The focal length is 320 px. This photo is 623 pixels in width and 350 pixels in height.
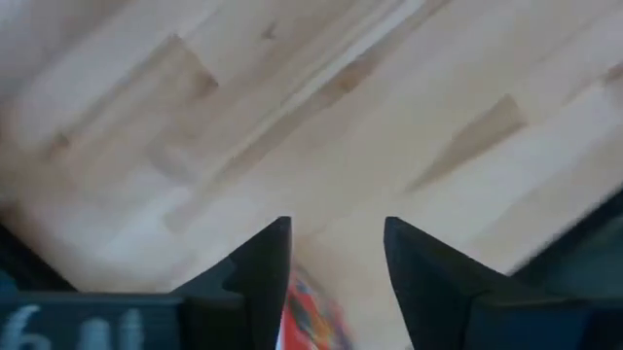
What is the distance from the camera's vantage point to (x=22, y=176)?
0.22m

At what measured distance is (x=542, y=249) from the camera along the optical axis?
0.900ft

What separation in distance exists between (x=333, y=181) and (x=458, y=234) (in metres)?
0.12

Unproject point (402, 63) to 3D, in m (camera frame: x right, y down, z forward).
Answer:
(0.065, -0.084, 0.231)

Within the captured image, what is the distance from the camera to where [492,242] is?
0.879ft

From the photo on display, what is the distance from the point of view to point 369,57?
0.23 m

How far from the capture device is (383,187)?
0.25m

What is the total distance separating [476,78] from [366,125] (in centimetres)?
9.2

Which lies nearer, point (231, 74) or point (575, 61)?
point (231, 74)

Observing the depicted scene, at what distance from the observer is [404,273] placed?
0.09 meters

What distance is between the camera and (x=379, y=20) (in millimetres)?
223

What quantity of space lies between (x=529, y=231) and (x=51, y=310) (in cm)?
32.0

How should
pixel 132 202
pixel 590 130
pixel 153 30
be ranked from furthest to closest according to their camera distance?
1. pixel 590 130
2. pixel 132 202
3. pixel 153 30

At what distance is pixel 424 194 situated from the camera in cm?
25.3

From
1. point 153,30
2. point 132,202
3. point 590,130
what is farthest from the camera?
point 590,130

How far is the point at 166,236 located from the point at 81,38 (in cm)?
14.6

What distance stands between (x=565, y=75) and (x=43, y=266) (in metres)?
0.42

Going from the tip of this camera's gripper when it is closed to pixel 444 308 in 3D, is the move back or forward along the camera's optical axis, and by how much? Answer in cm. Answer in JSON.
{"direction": "back", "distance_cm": 4.1}

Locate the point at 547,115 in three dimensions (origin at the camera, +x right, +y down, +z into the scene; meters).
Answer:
(0.188, -0.050, 0.250)

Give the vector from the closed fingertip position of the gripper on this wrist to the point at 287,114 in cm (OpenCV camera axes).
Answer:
(-2.9, -6.5, 12.0)

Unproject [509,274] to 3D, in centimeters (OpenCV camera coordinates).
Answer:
(17.3, 8.6, 27.7)

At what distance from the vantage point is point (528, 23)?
23.4 centimetres

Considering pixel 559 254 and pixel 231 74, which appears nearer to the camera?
pixel 231 74

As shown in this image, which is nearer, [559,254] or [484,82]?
[484,82]

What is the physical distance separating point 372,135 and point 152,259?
0.19 m

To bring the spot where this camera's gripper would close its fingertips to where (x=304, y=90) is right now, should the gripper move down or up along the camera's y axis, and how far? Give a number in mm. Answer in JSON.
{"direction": "up", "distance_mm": 82}

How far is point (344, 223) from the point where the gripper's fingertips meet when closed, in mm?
143
